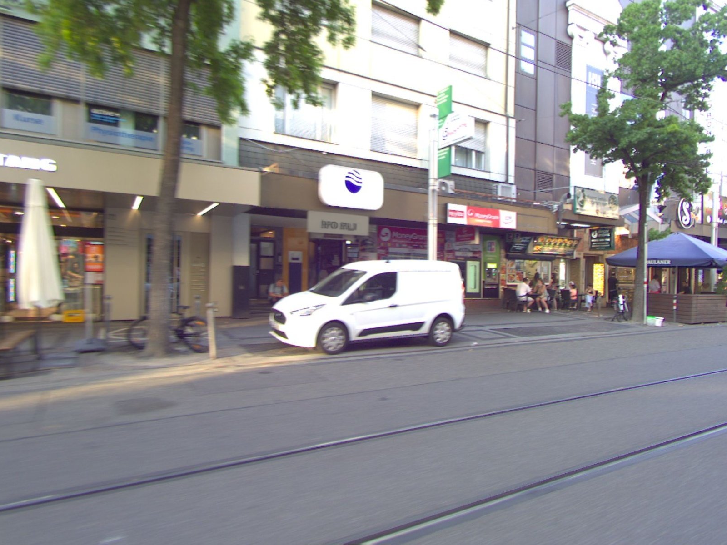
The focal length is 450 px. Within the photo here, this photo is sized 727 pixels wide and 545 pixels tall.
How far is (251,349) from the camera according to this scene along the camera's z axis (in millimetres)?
8460

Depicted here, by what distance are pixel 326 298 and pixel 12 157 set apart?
635 cm

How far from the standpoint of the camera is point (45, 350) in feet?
24.8

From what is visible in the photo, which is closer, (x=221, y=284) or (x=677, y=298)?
(x=221, y=284)

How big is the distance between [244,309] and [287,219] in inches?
156

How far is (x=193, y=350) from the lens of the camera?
840cm

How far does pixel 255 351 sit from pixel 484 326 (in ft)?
22.7

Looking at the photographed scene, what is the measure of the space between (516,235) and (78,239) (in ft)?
47.5

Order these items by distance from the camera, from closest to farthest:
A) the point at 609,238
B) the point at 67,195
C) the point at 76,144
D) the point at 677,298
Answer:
the point at 76,144 < the point at 67,195 < the point at 677,298 < the point at 609,238

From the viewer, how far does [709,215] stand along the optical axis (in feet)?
68.3

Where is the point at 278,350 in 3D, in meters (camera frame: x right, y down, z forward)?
(-1.62, 1.44, 8.54)

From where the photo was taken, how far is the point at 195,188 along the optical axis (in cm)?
989

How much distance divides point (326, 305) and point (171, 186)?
3.51 meters

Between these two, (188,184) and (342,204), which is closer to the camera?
(188,184)

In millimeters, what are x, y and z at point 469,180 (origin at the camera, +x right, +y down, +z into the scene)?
(4161, -3443, 17636)

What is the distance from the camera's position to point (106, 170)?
903 centimetres

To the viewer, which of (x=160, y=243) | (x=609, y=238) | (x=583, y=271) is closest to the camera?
(x=160, y=243)

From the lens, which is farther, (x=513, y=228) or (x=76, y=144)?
(x=513, y=228)

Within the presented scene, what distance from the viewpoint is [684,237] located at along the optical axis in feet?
59.3

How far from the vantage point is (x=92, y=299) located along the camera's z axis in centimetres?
1257

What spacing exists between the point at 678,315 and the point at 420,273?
1153 centimetres

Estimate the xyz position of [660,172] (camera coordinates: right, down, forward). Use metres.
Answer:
(11.33, -3.65, 17.22)

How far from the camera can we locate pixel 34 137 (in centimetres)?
852
